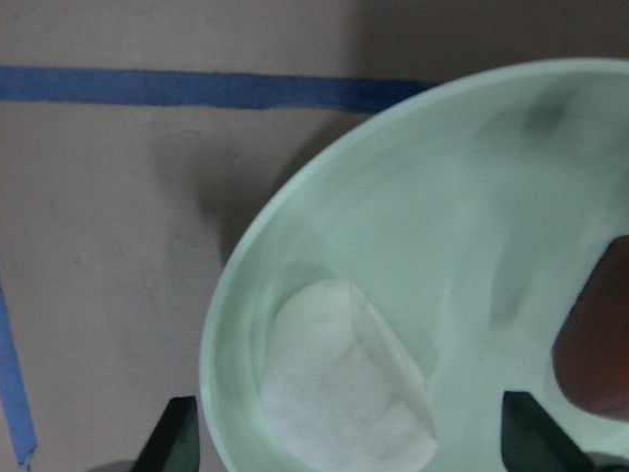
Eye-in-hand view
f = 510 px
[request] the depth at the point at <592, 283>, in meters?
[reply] 0.168
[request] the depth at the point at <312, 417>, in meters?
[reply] 0.142
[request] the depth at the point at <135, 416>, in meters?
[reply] 0.190
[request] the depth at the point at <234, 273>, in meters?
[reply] 0.131
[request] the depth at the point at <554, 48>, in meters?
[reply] 0.140
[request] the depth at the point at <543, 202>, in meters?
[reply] 0.156
